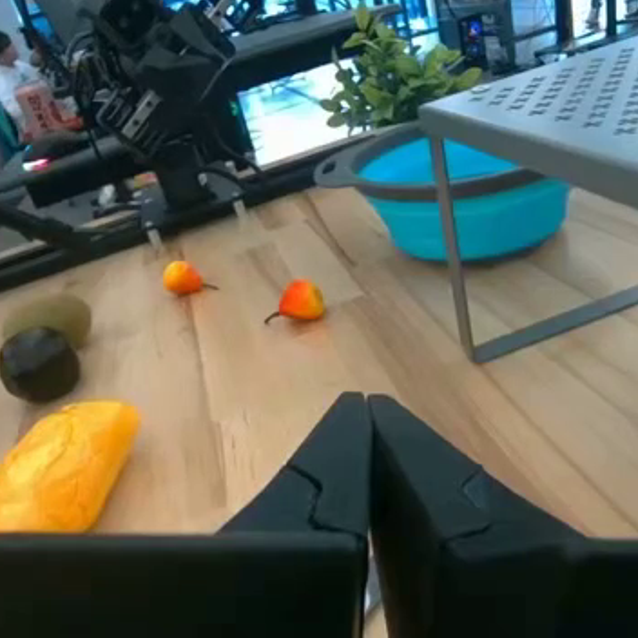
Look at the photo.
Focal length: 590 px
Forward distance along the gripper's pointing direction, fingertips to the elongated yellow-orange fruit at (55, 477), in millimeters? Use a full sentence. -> In the gripper's forward direction, the gap from the tips to the elongated yellow-orange fruit at (55, 477) measures 146 mm.
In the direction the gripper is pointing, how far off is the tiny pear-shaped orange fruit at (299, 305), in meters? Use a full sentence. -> The remaining forward travel before the fingers are even with the tiny pear-shaped orange fruit at (299, 305) is 0.318 m.
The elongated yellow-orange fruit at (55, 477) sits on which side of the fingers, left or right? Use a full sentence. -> Measured against the claw, the elongated yellow-orange fruit at (55, 477) lies left.
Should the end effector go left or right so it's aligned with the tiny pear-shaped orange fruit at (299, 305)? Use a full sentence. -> To bring the tool in line with the tiny pear-shaped orange fruit at (299, 305), nudge it left.
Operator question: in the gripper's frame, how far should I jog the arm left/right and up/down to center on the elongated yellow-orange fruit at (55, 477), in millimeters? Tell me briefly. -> Shift 141 mm left and 120 mm down.
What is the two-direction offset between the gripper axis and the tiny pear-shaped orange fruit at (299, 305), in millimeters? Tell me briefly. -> You'd move 25 mm left and 91 mm down.
